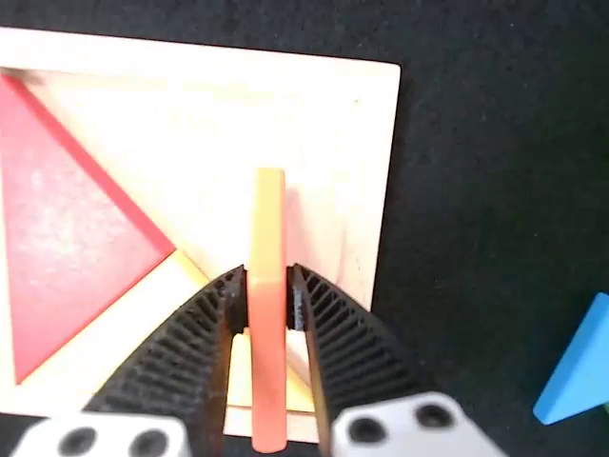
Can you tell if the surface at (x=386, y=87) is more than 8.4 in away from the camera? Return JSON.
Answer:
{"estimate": false}
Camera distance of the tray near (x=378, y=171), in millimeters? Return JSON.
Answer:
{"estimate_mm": 134}
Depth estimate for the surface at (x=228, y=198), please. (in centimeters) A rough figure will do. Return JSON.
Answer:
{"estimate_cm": 14}
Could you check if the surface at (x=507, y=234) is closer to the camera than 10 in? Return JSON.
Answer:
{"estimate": true}
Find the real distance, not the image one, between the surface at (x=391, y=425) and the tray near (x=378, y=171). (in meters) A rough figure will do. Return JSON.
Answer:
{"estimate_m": 0.08}
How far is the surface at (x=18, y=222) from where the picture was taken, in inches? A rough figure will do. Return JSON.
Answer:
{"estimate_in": 5}
